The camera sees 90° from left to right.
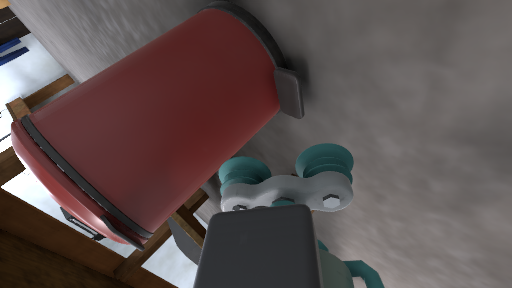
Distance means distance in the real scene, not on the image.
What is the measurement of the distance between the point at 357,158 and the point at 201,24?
0.363 m

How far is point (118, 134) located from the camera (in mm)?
310

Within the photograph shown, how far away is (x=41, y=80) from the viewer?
3.399m

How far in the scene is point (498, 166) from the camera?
1.020 ft

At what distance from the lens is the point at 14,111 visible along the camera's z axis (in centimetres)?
304.0

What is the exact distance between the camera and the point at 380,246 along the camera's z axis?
2.176 ft

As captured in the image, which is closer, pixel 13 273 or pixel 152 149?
pixel 152 149

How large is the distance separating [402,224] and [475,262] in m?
0.123

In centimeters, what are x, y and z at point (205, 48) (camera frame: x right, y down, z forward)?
(-7.5, -14.1, 37.7)

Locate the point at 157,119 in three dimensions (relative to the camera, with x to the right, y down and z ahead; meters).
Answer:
(-0.128, -0.032, 0.330)

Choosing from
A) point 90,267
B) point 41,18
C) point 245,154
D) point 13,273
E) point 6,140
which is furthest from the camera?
point 6,140

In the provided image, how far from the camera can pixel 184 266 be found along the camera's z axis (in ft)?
15.288

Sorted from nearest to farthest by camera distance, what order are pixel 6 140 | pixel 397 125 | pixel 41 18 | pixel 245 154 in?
1. pixel 397 125
2. pixel 245 154
3. pixel 41 18
4. pixel 6 140

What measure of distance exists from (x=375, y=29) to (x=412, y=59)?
0.055 meters

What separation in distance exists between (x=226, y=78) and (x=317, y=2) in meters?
0.158

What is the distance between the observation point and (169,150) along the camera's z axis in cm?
33.8

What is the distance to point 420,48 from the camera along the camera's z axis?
281 millimetres

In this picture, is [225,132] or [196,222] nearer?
[225,132]

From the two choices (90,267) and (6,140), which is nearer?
(90,267)

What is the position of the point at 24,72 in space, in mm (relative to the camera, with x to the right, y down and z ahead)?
(-2950, -911, 3245)

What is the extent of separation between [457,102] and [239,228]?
0.331 m

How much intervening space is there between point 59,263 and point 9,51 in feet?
10.006

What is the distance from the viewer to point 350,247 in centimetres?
80.7
